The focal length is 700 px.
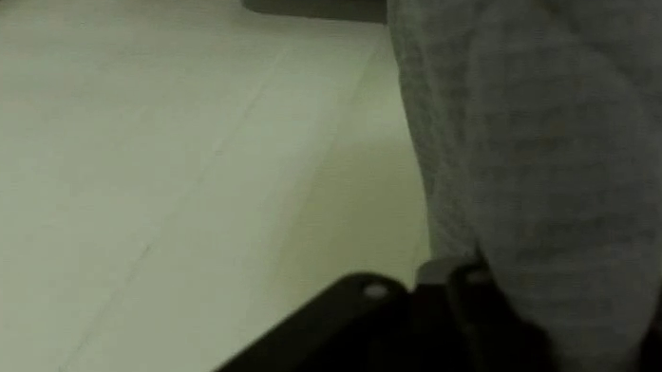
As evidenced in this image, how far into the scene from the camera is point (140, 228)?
481 mm

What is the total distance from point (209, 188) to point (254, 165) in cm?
4.0

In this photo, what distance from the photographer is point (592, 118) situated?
3.92 inches

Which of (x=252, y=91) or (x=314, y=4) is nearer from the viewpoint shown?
(x=252, y=91)

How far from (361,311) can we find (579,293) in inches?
1.44

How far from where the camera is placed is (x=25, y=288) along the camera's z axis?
43.6 cm

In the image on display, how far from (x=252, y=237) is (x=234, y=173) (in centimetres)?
8.0

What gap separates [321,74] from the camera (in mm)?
659

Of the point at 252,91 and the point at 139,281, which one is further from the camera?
the point at 252,91

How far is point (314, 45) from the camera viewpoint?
71.4cm

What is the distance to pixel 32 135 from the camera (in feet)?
1.917

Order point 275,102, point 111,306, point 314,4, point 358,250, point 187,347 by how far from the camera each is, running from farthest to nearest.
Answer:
1. point 314,4
2. point 275,102
3. point 358,250
4. point 111,306
5. point 187,347

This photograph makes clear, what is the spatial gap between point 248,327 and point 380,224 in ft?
0.393

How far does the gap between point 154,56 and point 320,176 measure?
272 millimetres

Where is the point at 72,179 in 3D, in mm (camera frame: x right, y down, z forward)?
(-189, -5, 531)

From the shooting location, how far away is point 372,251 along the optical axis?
450mm

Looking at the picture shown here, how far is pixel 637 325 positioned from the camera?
0.107m

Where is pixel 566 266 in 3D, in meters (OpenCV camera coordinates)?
(0.037, 0.013, 0.108)

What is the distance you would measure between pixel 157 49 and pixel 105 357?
405 millimetres

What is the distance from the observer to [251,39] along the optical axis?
0.728 m

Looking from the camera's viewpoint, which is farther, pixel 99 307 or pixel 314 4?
pixel 314 4

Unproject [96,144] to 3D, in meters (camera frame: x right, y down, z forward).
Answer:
(-0.185, -0.033, 0.570)

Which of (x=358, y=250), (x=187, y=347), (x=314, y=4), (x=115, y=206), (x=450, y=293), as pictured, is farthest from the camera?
(x=314, y=4)
